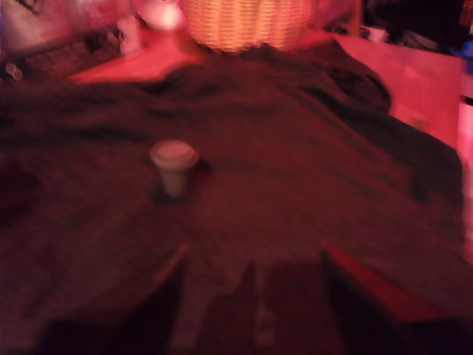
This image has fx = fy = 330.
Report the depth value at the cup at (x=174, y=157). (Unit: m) Its depth is about 0.271 meters.
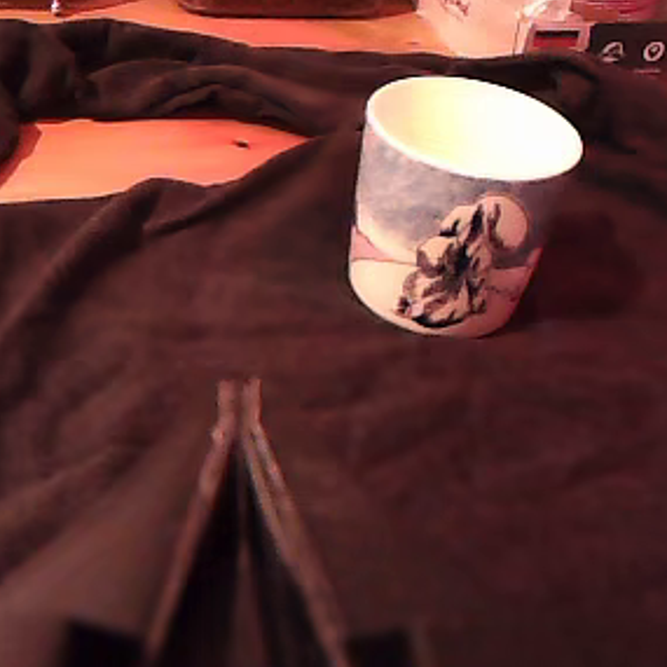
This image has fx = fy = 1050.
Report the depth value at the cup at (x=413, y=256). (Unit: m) Its depth is about 0.378 meters.
